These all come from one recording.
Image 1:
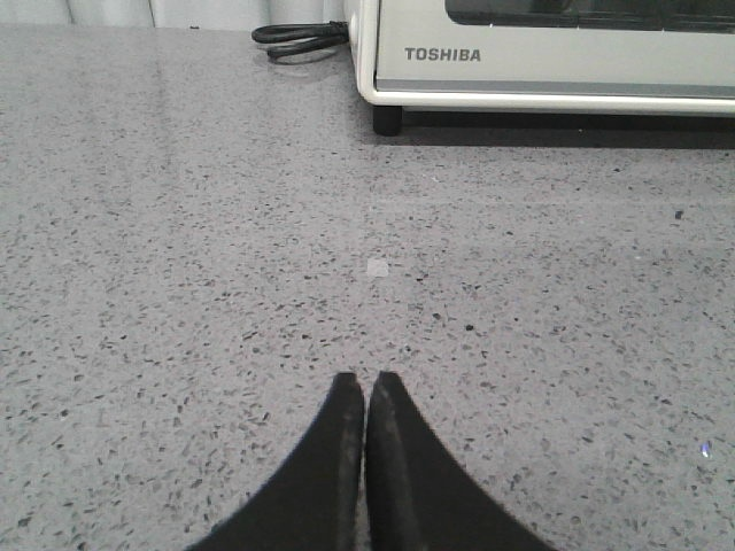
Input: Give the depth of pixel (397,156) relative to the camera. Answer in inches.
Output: I'd estimate 12.7 inches.
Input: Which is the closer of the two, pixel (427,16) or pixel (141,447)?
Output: It looks like pixel (141,447) is nearer.
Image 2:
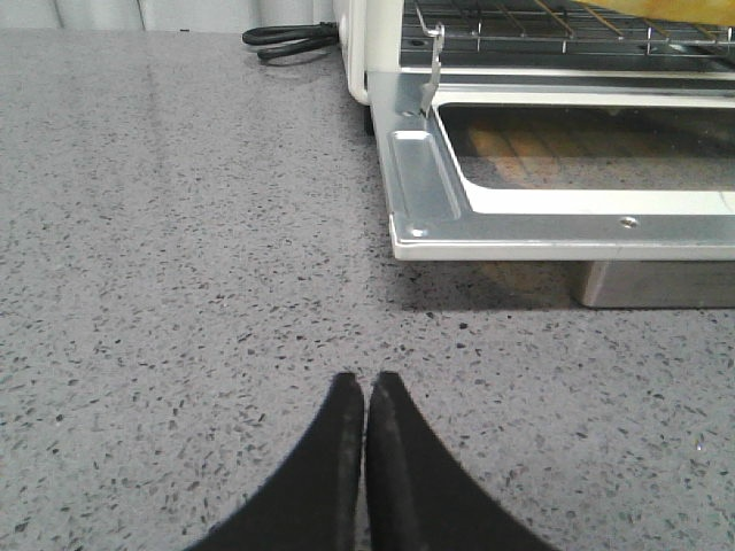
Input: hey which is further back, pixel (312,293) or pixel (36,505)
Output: Probably pixel (312,293).
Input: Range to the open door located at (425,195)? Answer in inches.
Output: Roughly 8.2 inches from the viewpoint.
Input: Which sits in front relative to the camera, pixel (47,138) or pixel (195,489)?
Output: The nearer one is pixel (195,489).
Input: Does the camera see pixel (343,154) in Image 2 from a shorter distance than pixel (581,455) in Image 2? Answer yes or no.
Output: no
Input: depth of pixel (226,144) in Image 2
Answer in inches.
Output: Roughly 13.4 inches from the viewpoint.
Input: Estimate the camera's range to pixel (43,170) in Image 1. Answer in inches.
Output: 11.9 inches.
